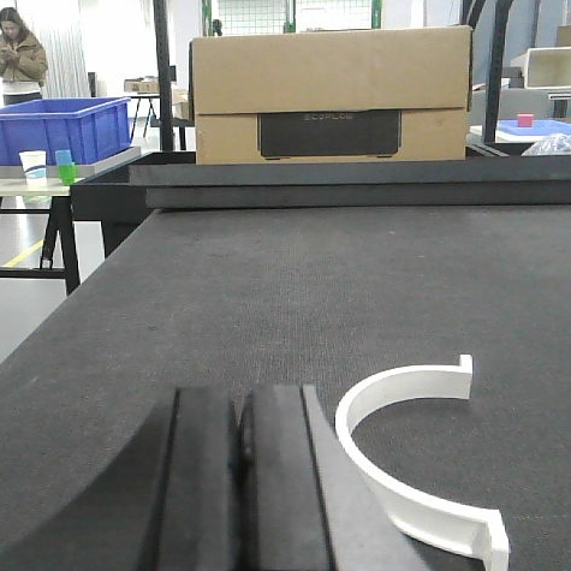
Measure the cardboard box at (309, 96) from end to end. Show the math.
Real span ≈ 45.8 cm
Opposite edges: (194, 99), (468, 92)
Span in pixels = √((468 − 194)² + (99 − 92)²) = 274 px
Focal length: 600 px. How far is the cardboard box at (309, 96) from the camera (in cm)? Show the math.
Distance = focal length × real span ÷ span in pixels = 600 × 45.8 ÷ 274 = 100.3 cm
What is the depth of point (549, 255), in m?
0.752
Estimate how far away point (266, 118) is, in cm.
103.6
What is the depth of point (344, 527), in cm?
7.5
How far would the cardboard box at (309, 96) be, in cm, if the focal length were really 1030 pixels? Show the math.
Distance = focal length × real span ÷ span in pixels = 1030 × 45.8 ÷ 274 = 172.2 cm
